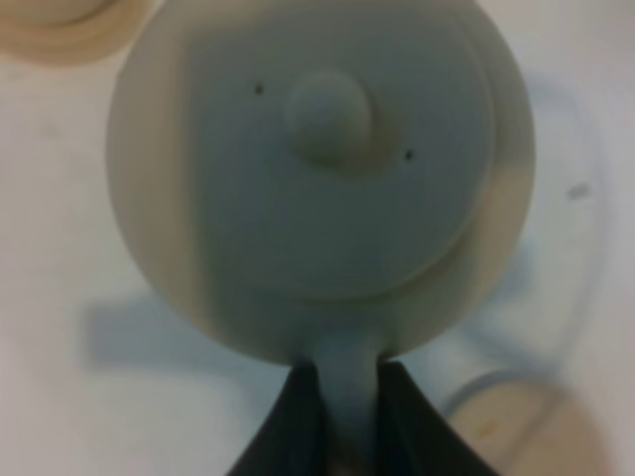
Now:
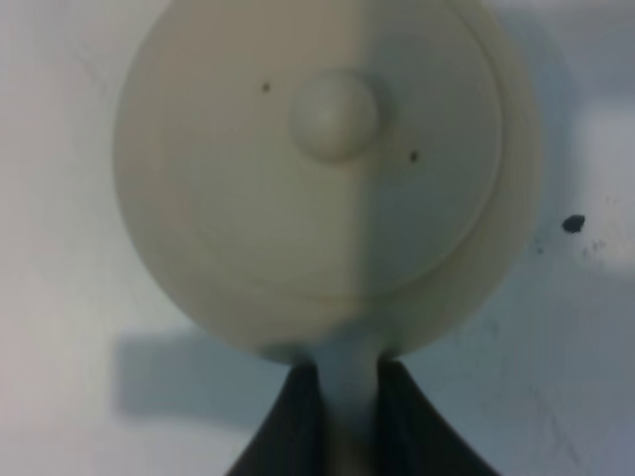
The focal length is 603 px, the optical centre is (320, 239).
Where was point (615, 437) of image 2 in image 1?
hidden
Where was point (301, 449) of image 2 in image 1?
on the gripper
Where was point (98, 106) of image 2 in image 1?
out of view
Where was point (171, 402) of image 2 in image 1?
out of view
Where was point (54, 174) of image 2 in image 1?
out of view
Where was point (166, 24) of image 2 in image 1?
out of view
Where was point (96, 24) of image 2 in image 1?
out of view
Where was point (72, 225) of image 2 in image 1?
out of view
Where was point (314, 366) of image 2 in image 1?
on the gripper
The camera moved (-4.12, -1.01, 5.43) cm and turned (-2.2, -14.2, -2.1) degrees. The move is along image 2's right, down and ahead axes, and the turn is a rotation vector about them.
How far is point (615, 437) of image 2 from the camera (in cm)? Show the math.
Match in image 1: hidden, so can't triangulate
Depth ≈ 18.8 cm
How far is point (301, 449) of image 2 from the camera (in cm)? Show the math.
Match in image 1: it moves with the camera, so can't triangulate
Depth ≈ 8.6 cm
